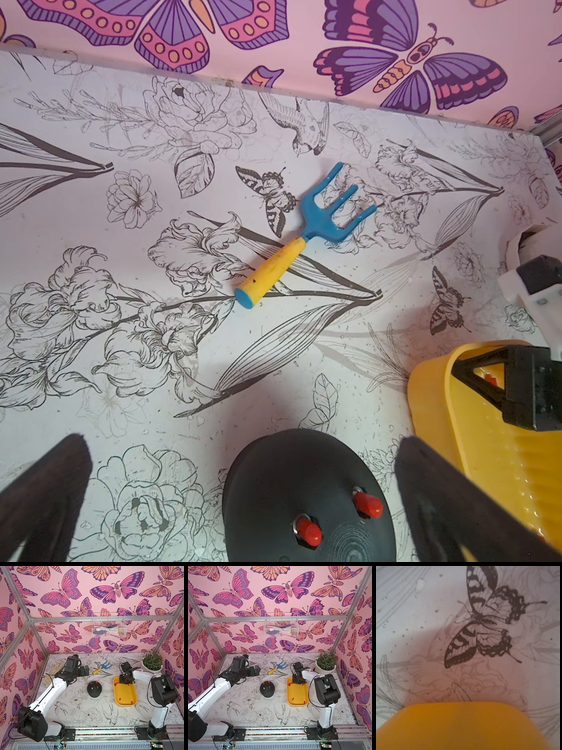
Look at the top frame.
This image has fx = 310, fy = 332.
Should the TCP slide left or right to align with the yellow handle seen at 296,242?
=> Right.
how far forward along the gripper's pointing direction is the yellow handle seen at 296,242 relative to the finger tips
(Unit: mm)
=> 271 millimetres.
